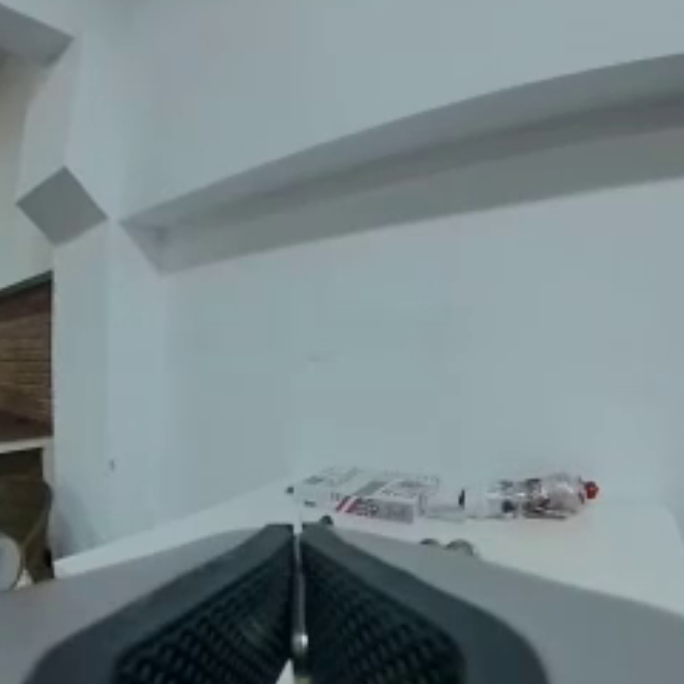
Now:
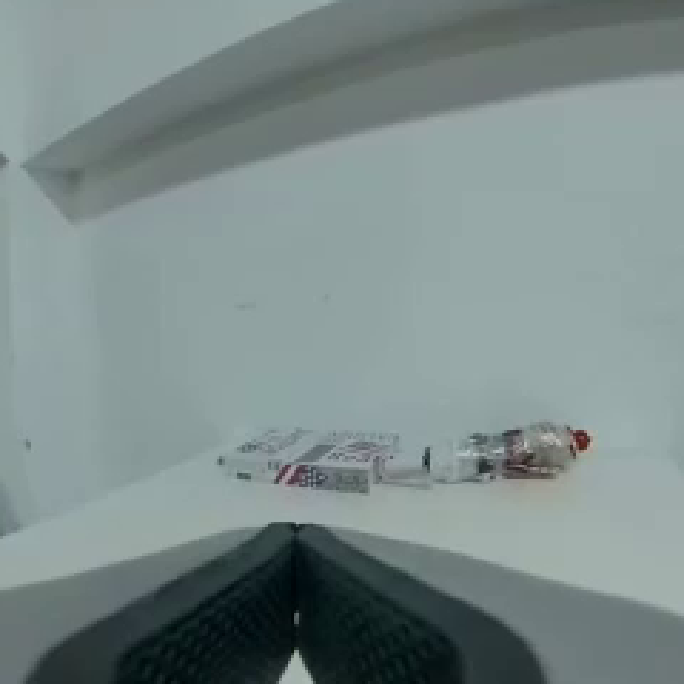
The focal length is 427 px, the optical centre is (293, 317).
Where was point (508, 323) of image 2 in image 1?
[535, 389]
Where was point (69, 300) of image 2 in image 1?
[155, 342]
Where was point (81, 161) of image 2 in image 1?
[171, 220]
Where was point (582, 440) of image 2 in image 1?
[591, 489]
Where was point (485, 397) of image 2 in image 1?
[513, 448]
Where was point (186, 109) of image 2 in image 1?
[269, 188]
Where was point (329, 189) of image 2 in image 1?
[390, 268]
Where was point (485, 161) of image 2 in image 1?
[522, 252]
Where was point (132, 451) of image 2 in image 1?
[203, 477]
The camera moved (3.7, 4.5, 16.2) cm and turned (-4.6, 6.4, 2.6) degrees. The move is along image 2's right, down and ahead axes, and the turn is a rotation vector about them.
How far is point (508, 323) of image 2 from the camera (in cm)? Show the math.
Same point in image 1: (535, 389)
Lens distortion: too large to triangulate
Depth ≈ 62.5 cm
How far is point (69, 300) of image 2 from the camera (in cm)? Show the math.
Same point in image 1: (155, 342)
Lens distortion: too large to triangulate
Depth ≈ 110.9 cm
